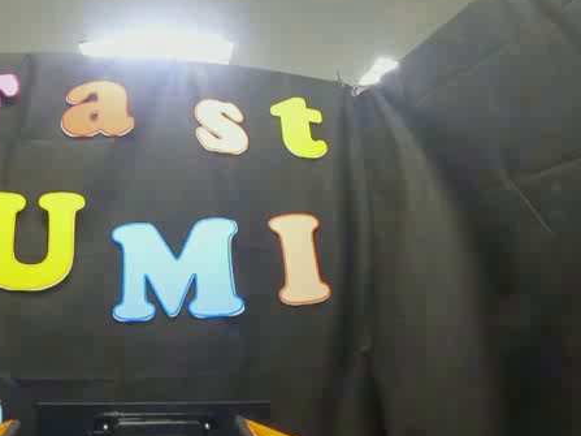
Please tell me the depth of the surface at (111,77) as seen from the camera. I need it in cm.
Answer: 126.5 cm
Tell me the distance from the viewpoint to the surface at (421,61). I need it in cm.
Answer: 134.8 cm
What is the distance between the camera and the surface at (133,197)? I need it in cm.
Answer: 112.4 cm
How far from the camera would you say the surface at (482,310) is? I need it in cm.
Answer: 97.6 cm
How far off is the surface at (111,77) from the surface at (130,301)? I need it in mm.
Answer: 853 mm
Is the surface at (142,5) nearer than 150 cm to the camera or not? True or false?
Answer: False
